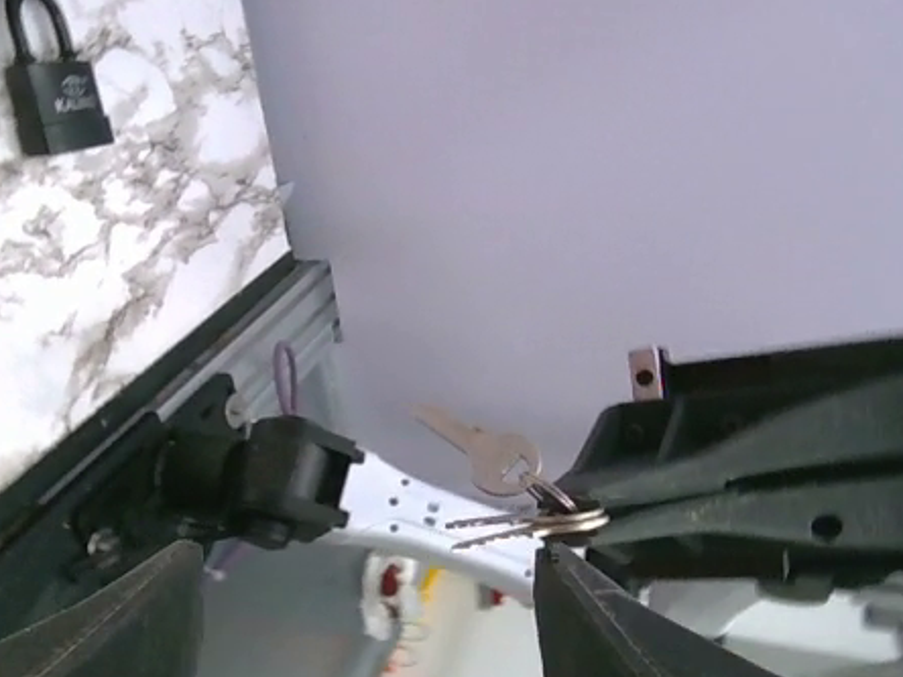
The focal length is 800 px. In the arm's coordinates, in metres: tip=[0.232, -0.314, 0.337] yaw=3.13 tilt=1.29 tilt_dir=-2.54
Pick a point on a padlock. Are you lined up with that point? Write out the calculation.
Padlock: pixel (57, 84)
Where the gripper would land if it went straight down: left of the image
Error right in the image ≈ 0.264 m
Error up in the image ≈ 0.130 m
Image right, in the arm's axes = (cos(yaw), sin(yaw)) = (cos(3.13), sin(3.13)) = (-1.000, 0.012)
Image up, in the arm's axes = (-sin(yaw), cos(yaw)) = (-0.012, -1.000)
Move = error right · image right + error up · image up = 0.264 · (-1.000, 0.012) + 0.130 · (-0.012, -1.000) = (-0.266, -0.127) m
Target = tip + move = (0.232, -0.314) + (-0.266, -0.127) = (-0.034, -0.441) m
Length of the move = √((-0.266)² + (-0.127)²) = 0.295 m
Lined up (within 0.02 m)? 0.295 ≥ 0.02, so no
